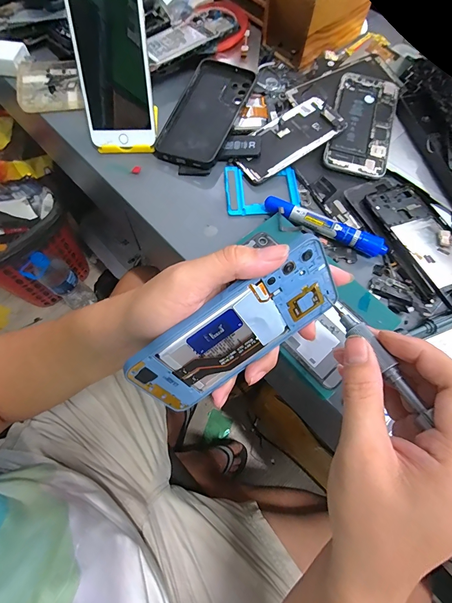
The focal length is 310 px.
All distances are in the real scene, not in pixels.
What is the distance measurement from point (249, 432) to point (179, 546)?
53.9cm

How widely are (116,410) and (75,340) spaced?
0.275 metres

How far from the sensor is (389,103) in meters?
0.402

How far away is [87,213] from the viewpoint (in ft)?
3.563

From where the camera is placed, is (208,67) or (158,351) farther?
(208,67)

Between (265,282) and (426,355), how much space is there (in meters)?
0.105

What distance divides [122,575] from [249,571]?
189 mm

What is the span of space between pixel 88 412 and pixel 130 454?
89 mm

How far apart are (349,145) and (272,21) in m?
0.242

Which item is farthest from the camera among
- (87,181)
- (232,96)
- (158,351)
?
(87,181)

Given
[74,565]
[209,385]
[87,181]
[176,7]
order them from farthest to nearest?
1. [87,181]
2. [176,7]
3. [74,565]
4. [209,385]

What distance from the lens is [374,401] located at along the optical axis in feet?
0.605

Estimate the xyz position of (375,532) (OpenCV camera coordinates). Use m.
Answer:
(0.077, 0.120, 0.163)

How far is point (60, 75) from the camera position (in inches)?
16.71

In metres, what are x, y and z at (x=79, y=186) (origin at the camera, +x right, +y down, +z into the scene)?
(-0.373, -0.293, 0.798)

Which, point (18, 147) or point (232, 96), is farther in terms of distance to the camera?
point (18, 147)

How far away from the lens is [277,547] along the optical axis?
43.9cm

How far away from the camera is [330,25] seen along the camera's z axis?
427 mm

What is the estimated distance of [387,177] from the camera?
375 millimetres

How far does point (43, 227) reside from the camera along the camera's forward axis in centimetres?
78.8

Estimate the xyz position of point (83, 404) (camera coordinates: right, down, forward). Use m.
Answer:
(-0.216, 0.155, 0.475)

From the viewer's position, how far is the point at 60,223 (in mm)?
827
